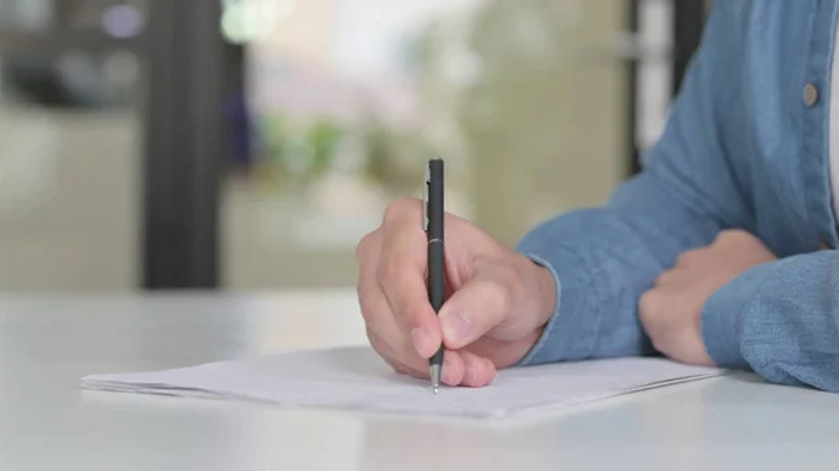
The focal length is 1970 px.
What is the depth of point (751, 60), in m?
1.405
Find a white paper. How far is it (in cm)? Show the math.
Pixel: (400, 392)
Opposite edges: (81, 380), (713, 375)
Size in the image = sqrt((713 - 81)^2 + (380 - 375)^2) = 632 px
True size: about 35.6 cm
Depth = focal length * true size / size in the image = 1970 * 35.6 / 632 = 111.0 cm
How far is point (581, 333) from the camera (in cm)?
128.6
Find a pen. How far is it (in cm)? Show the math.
Pixel: (435, 250)
Opposite edges: (435, 158), (435, 393)
Size in the image = 393 - 158 = 235 px
True size: about 13.2 cm
Depth = focal length * true size / size in the image = 1970 * 13.2 / 235 = 110.7 cm
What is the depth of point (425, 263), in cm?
112.1
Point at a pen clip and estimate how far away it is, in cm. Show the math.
Pixel: (425, 196)
Opposite edges: (425, 231), (428, 164)
Size in the image = sqrt((428 - 425)^2 + (231 - 164)^2) = 67 px
True size: about 3.8 cm
Depth = focal length * true size / size in the image = 1970 * 3.8 / 67 = 111.7 cm
